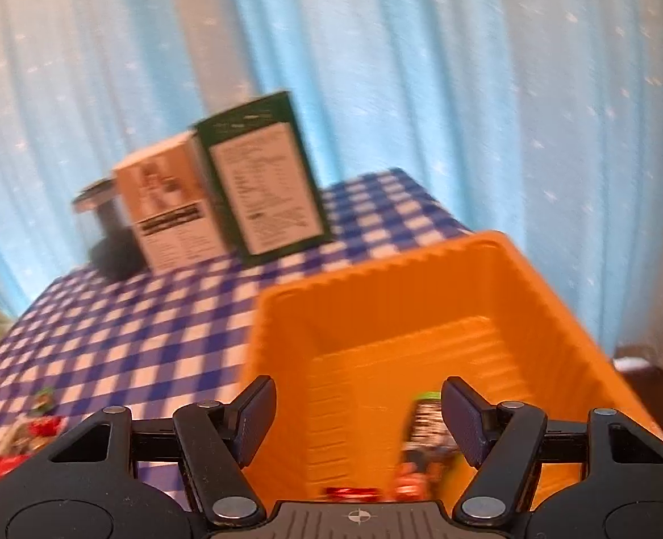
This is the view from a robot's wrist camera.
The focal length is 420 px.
Query: Which of these is closer to the viewer: the surface at column 266, row 213 or the surface at column 55, row 190? Tell me briefly.
Result: The surface at column 266, row 213 is in front.
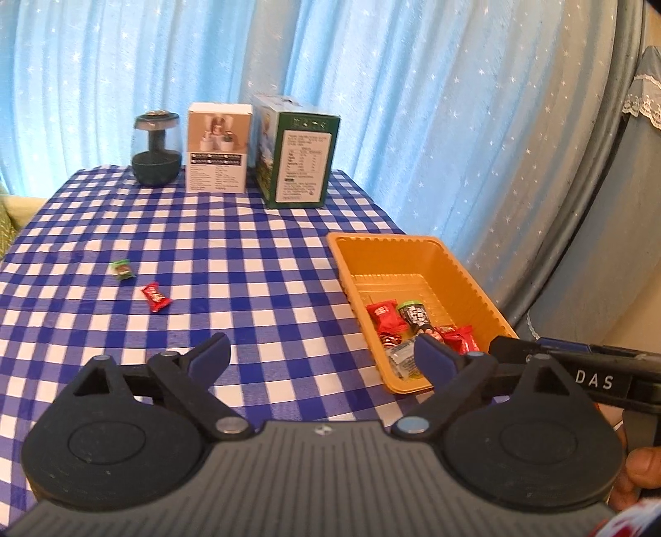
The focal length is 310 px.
Query: Which of these is closer to the viewer: the surface at column 195, row 150 or the surface at column 526, row 316? Tell me briefly.
Result: The surface at column 195, row 150 is in front.
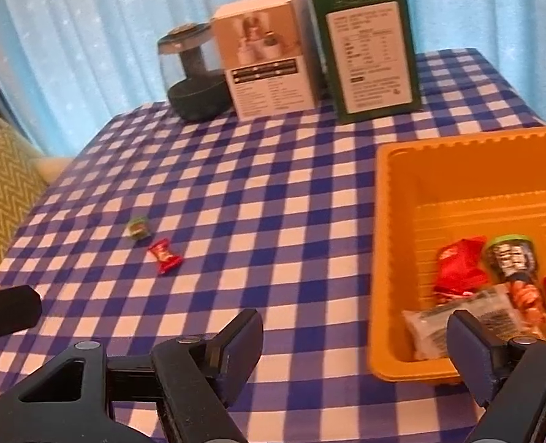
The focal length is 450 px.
Query: Which of these is closer to the viewer: the surface at column 317, row 306 or the surface at column 192, row 411? Tell me briefly.
Result: The surface at column 192, row 411 is in front.
